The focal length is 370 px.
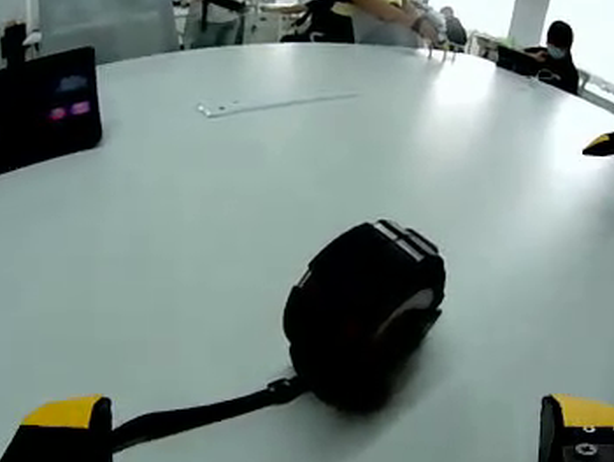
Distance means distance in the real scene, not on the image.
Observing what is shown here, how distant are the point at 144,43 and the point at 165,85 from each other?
49.0 centimetres

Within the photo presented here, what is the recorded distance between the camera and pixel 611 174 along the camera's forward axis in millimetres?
572

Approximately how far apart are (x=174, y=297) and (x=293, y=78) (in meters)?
0.663

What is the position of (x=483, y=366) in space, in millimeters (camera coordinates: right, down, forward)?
(115, 90, 214)

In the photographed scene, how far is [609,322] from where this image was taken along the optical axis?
24.2 cm

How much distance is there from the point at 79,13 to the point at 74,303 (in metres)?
1.061

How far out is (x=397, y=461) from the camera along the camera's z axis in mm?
164

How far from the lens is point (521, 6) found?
399.8 cm

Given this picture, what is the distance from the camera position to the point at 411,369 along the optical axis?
0.700ft

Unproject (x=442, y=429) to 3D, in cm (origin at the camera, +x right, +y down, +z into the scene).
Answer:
(7.5, 11.3, 17.9)

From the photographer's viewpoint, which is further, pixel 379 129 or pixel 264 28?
pixel 264 28

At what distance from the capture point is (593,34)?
3.342 meters

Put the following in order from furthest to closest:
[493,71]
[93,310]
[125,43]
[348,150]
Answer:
[493,71] > [125,43] > [348,150] > [93,310]

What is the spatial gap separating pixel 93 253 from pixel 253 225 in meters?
0.141

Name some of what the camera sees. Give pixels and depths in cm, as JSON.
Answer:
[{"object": "tape measure", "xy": [364, 311], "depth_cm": 15.2}]

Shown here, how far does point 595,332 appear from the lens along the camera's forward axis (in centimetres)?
23.3

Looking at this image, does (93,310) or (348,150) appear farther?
(348,150)

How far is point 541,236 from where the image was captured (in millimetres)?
347
